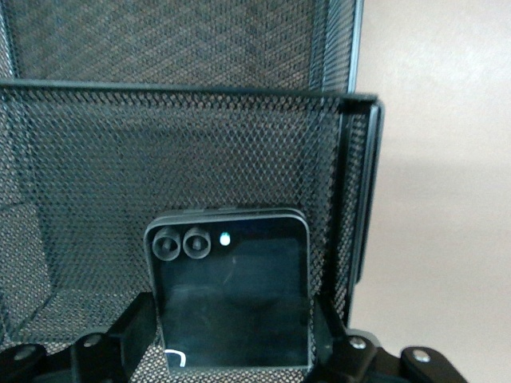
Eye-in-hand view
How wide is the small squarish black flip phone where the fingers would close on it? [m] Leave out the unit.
0.070
